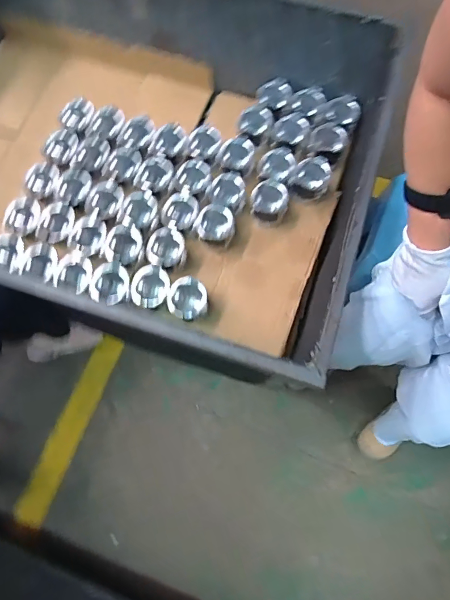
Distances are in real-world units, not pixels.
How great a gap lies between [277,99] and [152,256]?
0.534 m

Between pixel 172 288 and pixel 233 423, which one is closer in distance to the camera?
pixel 172 288

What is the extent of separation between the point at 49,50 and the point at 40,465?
120.5 centimetres

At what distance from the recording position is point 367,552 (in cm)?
113.3

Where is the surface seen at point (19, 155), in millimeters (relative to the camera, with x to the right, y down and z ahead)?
(-579, -408, 1116)

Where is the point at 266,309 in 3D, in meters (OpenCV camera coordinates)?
(0.099, 0.022, 0.943)

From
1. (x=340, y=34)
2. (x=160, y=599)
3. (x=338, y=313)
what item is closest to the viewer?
(x=338, y=313)

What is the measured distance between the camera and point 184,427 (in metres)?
1.173

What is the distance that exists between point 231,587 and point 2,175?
4.266ft

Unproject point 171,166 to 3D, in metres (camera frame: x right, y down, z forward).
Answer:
(-0.130, -0.323, 0.958)

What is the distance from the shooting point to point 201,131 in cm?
97.6

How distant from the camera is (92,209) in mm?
936

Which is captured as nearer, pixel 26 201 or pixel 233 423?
pixel 26 201

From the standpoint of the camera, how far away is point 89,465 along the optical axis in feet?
3.723

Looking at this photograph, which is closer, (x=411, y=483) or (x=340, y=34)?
(x=340, y=34)

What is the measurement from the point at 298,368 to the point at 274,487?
0.721 metres

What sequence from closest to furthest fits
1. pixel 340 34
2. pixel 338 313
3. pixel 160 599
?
pixel 338 313, pixel 340 34, pixel 160 599

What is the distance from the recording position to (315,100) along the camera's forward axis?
1014mm

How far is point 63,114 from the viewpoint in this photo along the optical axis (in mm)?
1025

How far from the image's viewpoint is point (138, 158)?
0.976m

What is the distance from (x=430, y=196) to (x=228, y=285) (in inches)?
22.26

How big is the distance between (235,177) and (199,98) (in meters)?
0.389

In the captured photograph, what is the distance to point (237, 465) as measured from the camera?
1.168 meters
